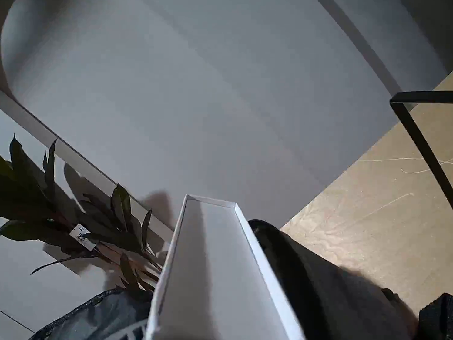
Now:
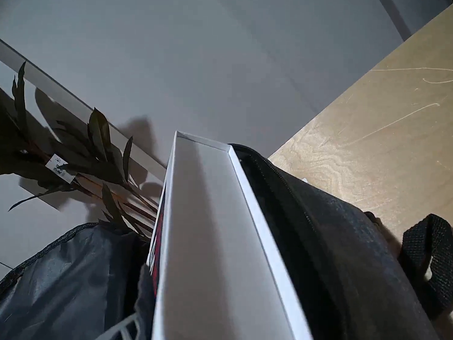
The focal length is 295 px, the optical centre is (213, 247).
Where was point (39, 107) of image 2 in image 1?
[67, 180]
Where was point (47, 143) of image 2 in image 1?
[72, 213]
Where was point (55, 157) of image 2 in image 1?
[79, 226]
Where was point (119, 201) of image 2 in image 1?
[136, 268]
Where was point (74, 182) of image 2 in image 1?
[95, 250]
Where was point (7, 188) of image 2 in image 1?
[31, 253]
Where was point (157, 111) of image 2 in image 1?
[175, 186]
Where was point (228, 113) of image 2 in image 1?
[241, 187]
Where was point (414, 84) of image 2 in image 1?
[393, 174]
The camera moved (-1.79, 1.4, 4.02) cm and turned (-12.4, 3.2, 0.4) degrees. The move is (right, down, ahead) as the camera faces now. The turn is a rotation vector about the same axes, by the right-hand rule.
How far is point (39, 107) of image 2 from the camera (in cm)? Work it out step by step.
In image 1: (67, 180)
Lens distortion: too large to triangulate
Depth by eye ~ 120.1 cm
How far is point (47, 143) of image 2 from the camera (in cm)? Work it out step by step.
In image 1: (72, 213)
Lens distortion: too large to triangulate
Depth by eye ~ 127.9 cm
